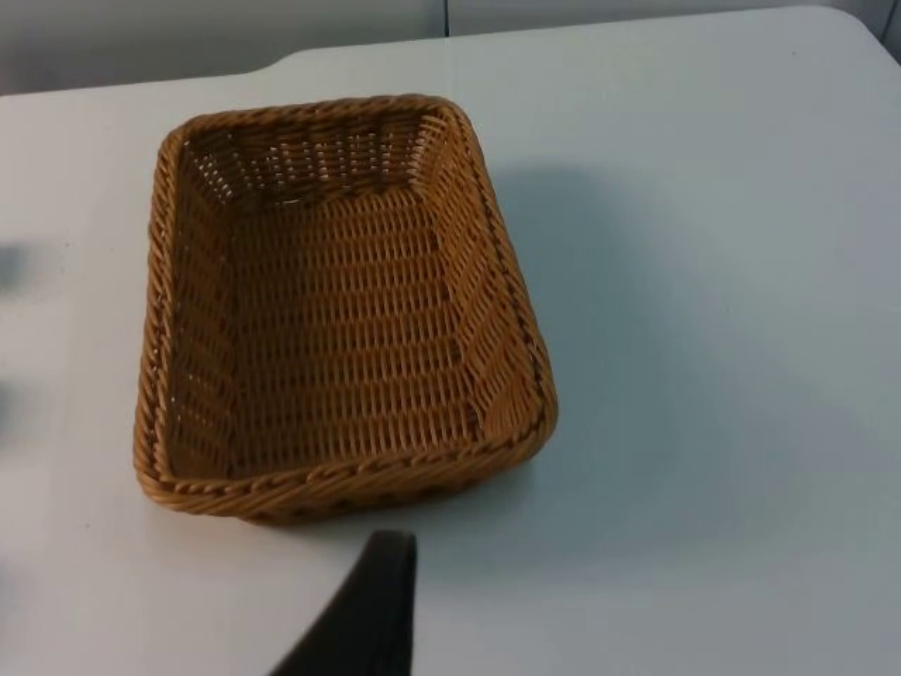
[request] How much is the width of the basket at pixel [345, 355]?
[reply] Approximately 19.8 cm.
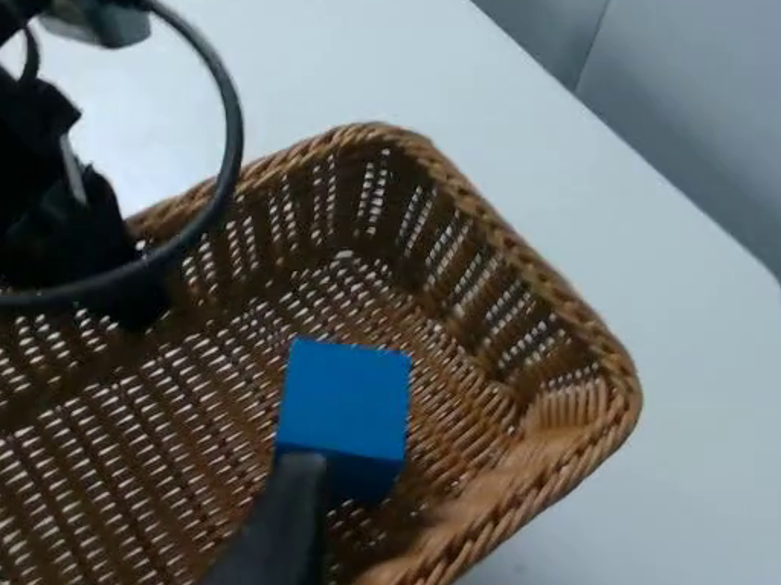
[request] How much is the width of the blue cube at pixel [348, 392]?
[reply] Approximately 5.1 cm.
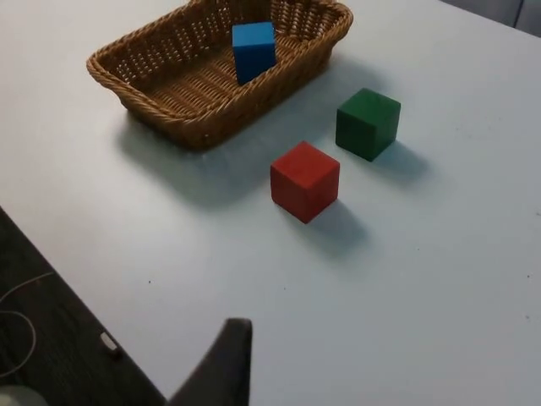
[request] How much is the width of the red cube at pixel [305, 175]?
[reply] Approximately 7.2 cm.
